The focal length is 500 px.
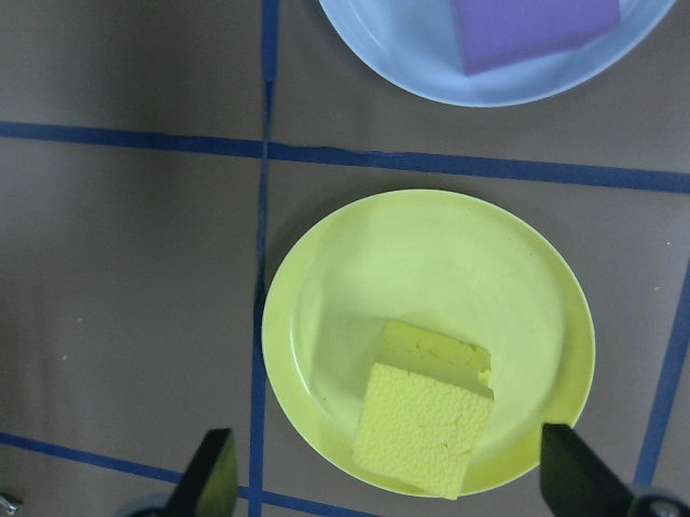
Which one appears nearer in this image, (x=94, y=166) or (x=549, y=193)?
(x=549, y=193)

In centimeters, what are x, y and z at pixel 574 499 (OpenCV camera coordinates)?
(5.6, 6.0, 12.3)

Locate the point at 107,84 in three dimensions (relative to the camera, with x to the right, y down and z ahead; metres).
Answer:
(-0.152, -0.109, 0.313)

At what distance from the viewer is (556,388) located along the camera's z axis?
0.300 meters

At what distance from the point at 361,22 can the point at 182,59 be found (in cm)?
11.1

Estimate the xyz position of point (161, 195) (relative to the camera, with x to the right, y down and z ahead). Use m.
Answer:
(-0.123, -0.041, 0.325)

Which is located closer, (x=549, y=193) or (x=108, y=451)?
(x=549, y=193)

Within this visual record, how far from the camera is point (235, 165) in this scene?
0.310 metres

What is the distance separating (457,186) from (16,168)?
0.296m

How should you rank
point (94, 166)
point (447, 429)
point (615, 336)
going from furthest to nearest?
point (94, 166), point (615, 336), point (447, 429)

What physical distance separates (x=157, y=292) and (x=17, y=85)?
16.2cm

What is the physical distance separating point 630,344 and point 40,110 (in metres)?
0.397

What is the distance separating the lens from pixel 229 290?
0.332 metres

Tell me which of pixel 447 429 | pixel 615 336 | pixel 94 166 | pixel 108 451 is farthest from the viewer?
pixel 108 451

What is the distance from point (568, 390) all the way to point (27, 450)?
0.412 metres

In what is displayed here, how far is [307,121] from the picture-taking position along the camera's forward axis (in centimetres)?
29.5

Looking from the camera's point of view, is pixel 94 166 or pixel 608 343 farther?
pixel 94 166

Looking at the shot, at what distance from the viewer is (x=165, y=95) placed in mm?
308

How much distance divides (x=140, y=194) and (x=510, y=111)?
0.771 ft

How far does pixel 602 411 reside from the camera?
30.4cm

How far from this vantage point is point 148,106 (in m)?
0.312

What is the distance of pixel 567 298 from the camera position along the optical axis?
0.935ft

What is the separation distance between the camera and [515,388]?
306 mm
